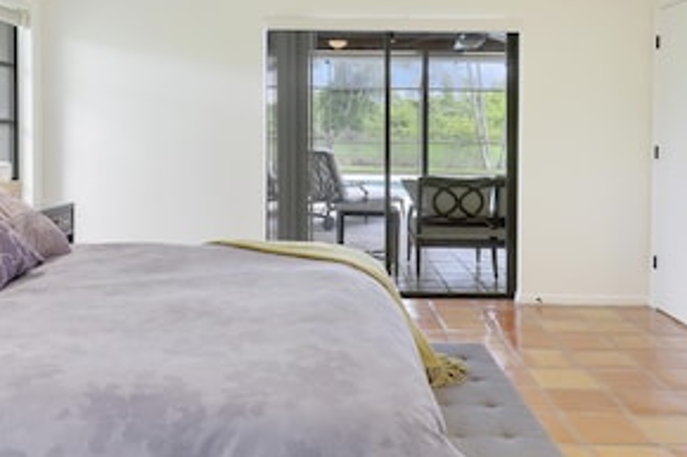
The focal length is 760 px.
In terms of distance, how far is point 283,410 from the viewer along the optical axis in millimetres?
1466

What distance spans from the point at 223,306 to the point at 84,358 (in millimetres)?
507

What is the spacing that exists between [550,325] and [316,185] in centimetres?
217

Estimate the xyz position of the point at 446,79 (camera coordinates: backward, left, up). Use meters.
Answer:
(-5.99, -0.81, 1.20)

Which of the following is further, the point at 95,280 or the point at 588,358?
the point at 588,358

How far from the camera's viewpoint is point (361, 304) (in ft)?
7.32

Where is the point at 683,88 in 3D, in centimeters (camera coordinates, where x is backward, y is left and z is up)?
(-478, -210, 88)

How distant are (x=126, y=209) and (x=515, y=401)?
3.38 meters

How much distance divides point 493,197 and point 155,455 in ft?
14.7

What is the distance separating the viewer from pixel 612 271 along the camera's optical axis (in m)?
5.40

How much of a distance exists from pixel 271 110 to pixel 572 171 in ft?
7.34

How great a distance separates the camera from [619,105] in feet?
17.1

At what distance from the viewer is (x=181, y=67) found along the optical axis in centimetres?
502

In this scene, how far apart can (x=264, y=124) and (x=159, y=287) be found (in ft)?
9.68

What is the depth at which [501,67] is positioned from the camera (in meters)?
5.94

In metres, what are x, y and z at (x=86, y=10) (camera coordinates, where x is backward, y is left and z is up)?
(-4.93, 1.75, 1.49)

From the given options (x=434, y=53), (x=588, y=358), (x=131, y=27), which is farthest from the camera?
(x=434, y=53)

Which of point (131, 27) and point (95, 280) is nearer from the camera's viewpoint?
point (95, 280)

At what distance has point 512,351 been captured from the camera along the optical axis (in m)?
4.25

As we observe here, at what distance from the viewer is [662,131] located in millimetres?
5096

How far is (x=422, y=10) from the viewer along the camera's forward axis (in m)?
5.07

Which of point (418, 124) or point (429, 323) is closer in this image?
point (429, 323)

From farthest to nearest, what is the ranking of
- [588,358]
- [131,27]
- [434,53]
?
1. [434,53]
2. [131,27]
3. [588,358]
